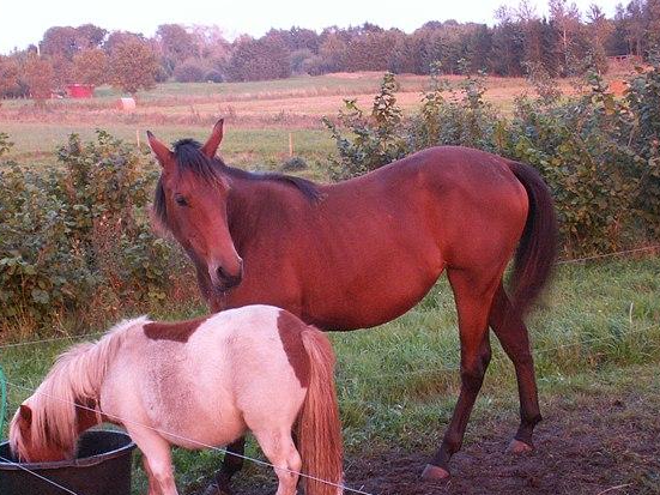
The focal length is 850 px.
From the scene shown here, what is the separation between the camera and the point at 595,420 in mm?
5545

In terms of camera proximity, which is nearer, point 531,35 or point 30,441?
point 30,441

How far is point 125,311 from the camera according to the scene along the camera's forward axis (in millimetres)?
8188

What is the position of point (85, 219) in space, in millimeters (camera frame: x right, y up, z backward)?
(-2514, 284, -8656)

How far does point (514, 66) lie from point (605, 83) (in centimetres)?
486

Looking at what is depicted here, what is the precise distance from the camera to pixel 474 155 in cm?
522

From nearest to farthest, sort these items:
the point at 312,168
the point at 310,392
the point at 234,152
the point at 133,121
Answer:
the point at 310,392, the point at 312,168, the point at 234,152, the point at 133,121

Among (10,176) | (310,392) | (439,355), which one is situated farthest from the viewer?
(10,176)

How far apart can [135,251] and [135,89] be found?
39851 mm

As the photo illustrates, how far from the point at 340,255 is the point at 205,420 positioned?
4.39 feet

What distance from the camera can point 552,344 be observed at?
705 centimetres

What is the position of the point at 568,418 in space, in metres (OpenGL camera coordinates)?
(1.58, -1.13, -5.63)

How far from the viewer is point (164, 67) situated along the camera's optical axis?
6144 cm

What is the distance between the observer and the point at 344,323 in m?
4.97

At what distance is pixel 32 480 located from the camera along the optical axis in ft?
13.1

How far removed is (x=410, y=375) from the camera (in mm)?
6476

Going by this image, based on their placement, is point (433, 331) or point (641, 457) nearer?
point (641, 457)

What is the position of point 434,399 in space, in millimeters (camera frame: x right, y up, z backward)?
(771, -1127, -6274)

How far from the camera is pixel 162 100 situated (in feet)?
148

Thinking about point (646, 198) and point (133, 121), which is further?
point (133, 121)

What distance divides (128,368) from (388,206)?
5.85 feet

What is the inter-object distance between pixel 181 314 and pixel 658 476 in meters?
4.96

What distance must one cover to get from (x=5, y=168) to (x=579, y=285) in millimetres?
6060
